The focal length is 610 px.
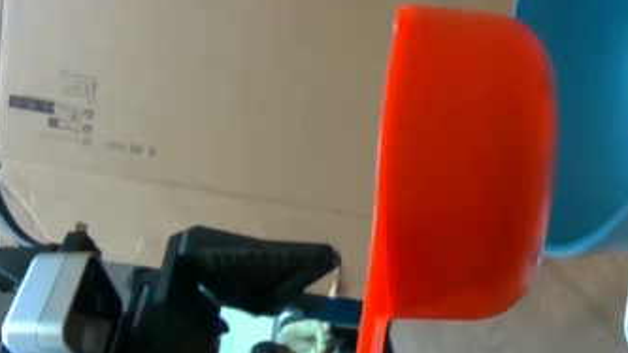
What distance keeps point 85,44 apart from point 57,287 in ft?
2.628

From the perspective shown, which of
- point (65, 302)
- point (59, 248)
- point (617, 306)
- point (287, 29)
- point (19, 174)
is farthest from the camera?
point (19, 174)

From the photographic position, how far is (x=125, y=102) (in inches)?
39.37

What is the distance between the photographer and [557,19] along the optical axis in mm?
280

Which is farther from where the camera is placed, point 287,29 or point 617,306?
point 287,29

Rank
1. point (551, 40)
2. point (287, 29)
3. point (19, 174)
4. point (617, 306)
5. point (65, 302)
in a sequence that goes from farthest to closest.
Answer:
point (19, 174)
point (287, 29)
point (617, 306)
point (551, 40)
point (65, 302)

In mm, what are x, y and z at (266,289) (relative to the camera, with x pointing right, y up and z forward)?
(-25, -61, 332)

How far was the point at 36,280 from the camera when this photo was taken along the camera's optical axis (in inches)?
9.72

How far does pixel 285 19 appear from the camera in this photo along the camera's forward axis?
3.156 feet

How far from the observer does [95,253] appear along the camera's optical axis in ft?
0.849

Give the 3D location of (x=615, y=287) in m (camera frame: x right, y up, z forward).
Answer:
(0.178, -0.065, 0.341)

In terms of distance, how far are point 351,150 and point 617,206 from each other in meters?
0.781

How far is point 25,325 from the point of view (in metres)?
0.233

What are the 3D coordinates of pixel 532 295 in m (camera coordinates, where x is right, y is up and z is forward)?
(0.174, -0.094, 0.465)

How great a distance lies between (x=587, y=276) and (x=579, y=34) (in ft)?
0.564

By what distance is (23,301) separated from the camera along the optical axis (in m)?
0.240

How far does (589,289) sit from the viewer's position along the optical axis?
0.374 m

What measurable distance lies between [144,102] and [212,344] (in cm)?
73.5

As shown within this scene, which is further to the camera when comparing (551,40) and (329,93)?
(329,93)

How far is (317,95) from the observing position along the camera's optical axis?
39.10 inches

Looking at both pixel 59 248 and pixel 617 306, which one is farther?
pixel 617 306

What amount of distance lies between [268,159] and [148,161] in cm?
19.4

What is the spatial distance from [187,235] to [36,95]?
0.769 metres
